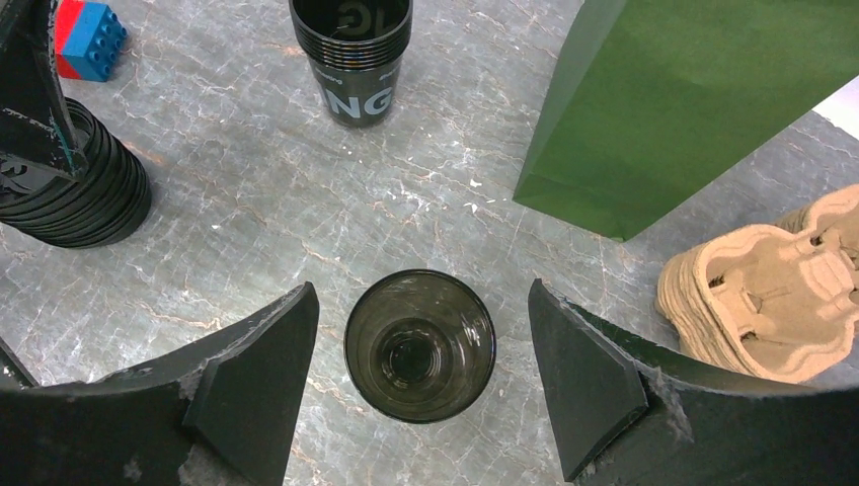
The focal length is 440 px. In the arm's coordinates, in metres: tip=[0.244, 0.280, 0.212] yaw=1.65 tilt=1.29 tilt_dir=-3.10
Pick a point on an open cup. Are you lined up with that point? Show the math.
Open cup: pixel (419, 344)
Going straight down, the gripper lands at: (397, 369)
Error right in the image ~ 0.017 m
Error up in the image ~ 0.019 m
Image right, in the arm's axes = (cos(yaw), sin(yaw)) = (cos(1.65), sin(1.65)) = (-0.079, 0.997)
Image up, in the arm's axes = (-sin(yaw), cos(yaw)) = (-0.997, -0.079)
Move = error right * image right + error up * image up = 0.017 * (-0.079, 0.997) + 0.019 * (-0.997, -0.079) = (-0.020, 0.015) m
New position = tip + move = (0.244, 0.280) + (-0.020, 0.015) = (0.224, 0.295) m
Distance to move = sqrt((-0.020)**2 + 0.015**2) = 0.025 m
Lined up (within 0.02 m)? 0.025 >= 0.02, so no
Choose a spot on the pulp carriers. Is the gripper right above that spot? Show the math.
Pulp carriers: pixel (780, 289)
Going straight down, the gripper lands at: (397, 369)
Error right in the image ~ 0.285 m
Error up in the image ~ 0.054 m
Image right, in the arm's axes = (cos(yaw), sin(yaw)) = (cos(1.65), sin(1.65)) = (-0.079, 0.997)
Image up, in the arm's axes = (-sin(yaw), cos(yaw)) = (-0.997, -0.079)
Move = error right * image right + error up * image up = 0.285 * (-0.079, 0.997) + 0.054 * (-0.997, -0.079) = (-0.076, 0.280) m
New position = tip + move = (0.244, 0.280) + (-0.076, 0.280) = (0.168, 0.560) m
Distance to move = sqrt((-0.076)**2 + 0.280**2) = 0.290 m
Lined up (within 0.02 m)? 0.290 >= 0.02, so no
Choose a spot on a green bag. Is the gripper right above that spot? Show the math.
Green bag: pixel (699, 101)
Going straight down, the gripper lands at: (397, 369)
Error right in the image ~ 0.156 m
Error up in the image ~ 0.123 m
Image right, in the arm's axes = (cos(yaw), sin(yaw)) = (cos(1.65), sin(1.65)) = (-0.079, 0.997)
Image up, in the arm's axes = (-sin(yaw), cos(yaw)) = (-0.997, -0.079)
Move = error right * image right + error up * image up = 0.156 * (-0.079, 0.997) + 0.123 * (-0.997, -0.079) = (-0.135, 0.146) m
New position = tip + move = (0.244, 0.280) + (-0.135, 0.146) = (0.109, 0.426) m
Distance to move = sqrt((-0.135)**2 + 0.146**2) = 0.199 m
Lined up (within 0.02 m)? 0.199 >= 0.02, so no
